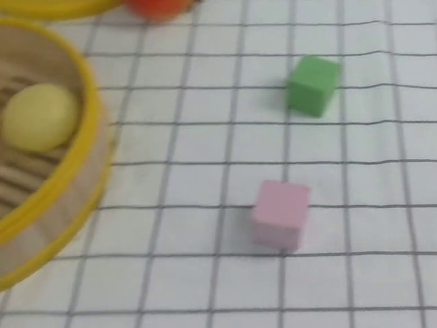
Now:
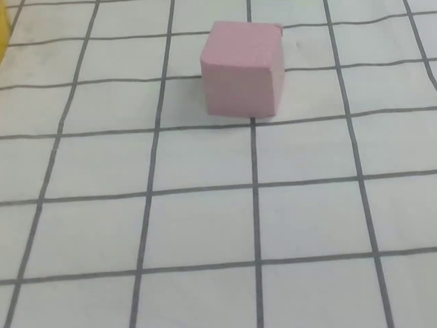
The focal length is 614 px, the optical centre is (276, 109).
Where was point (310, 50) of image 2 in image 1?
[327, 188]
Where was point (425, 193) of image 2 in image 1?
[391, 327]
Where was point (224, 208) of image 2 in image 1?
[259, 327]
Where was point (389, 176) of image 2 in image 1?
[370, 309]
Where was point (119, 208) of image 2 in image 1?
[191, 322]
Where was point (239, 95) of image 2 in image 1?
[274, 238]
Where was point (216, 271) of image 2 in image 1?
out of view
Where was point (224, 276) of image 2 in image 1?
out of view
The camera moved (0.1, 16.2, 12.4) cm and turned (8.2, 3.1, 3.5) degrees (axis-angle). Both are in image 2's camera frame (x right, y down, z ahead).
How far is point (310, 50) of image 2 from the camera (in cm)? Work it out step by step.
In image 1: (327, 188)
Lens distortion: small
Corrected for the turn = (327, 188) rotated by (-8.2, -3.1, -3.5) degrees = (302, 277)
Disparity in y = 277 − 50 = 227 px
Pixels from centre = 277 − 109 = 168 px
Depth = (focal length × move down − pixels from centre × move ahead) / disparity = (614 × 16.2 − 168 × 12.4) / 227 = (9946.8 − 2083.2) / 227 = 7863.6 / 227 = 34.6 cm
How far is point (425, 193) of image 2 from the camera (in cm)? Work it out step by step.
In image 1: (391, 327)
Lens distortion: small
Corrected for the turn = (391, 327) rotated by (-8.2, -3.1, -3.5) degrees = (380, 422)
Disparity in y = 422 − 193 = 229 px
Pixels from centre = 422 − 109 = 313 px
Depth = (focal length × move down − pixels from centre × move ahead) / disparity = (614 × 16.2 − 313 × 12.4) / 229 = (9946.8 − 3881.2) / 229 = 6065.6 / 229 = 26.5 cm
